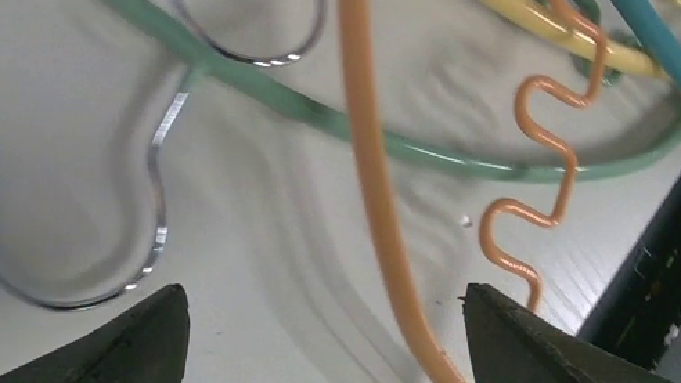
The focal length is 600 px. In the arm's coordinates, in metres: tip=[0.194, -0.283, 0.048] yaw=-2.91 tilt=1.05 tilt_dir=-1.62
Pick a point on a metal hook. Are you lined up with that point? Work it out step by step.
Metal hook: at (294, 53)
Where the gripper would land if lowered vertically: (270, 294)
Error right in the picture: about 0.006 m
Error up in the picture: about 0.079 m
Picture right, in the arm's axes = (cos(yaw), sin(yaw)) = (cos(-2.91), sin(-2.91)) = (-0.973, -0.230)
Picture up, in the arm's axes = (-sin(yaw), cos(yaw)) = (0.230, -0.973)
Move = error right * picture right + error up * picture up = 0.006 * (-0.973, -0.230) + 0.079 * (0.230, -0.973) = (0.012, -0.078) m
Goal = tip + move = (0.194, -0.283) + (0.012, -0.078) = (0.206, -0.361) m
Length of the move = sqrt(0.012^2 + (-0.078)^2) = 0.079 m
Lined up (within 0.02 m)? 0.079 >= 0.02, so no
